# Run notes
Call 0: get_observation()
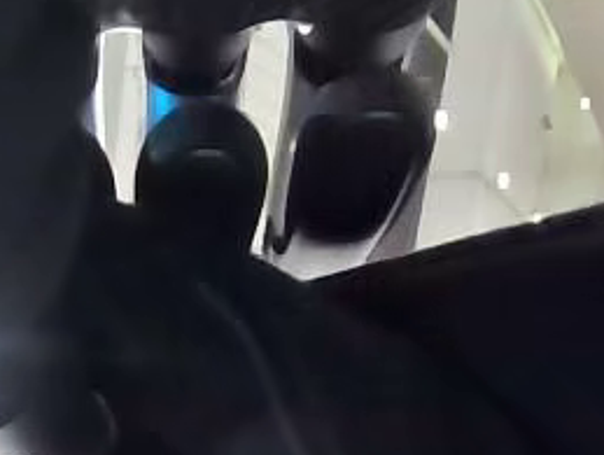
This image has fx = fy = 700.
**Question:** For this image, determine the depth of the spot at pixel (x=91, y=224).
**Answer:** About 7.7 cm

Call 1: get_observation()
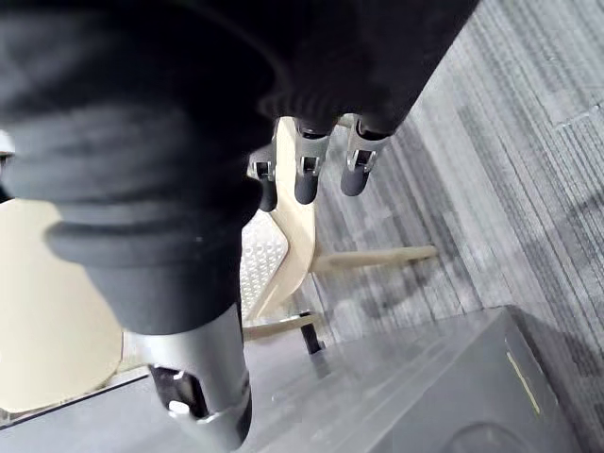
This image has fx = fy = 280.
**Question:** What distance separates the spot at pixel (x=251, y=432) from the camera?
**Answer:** About 38.0 cm

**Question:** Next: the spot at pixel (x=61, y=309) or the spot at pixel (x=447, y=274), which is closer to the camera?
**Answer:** The spot at pixel (x=61, y=309)

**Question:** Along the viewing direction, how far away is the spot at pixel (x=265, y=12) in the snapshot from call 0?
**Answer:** About 7.6 cm

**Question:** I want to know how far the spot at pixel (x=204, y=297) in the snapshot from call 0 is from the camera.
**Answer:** About 8.9 cm

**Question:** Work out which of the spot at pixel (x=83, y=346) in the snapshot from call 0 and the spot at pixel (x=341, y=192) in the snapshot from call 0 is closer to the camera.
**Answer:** The spot at pixel (x=83, y=346) in the snapshot from call 0

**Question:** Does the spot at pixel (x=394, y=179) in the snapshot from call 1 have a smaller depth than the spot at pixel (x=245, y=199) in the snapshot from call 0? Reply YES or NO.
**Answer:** NO

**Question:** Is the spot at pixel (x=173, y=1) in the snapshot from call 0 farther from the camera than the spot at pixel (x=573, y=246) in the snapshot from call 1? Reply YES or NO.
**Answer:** NO

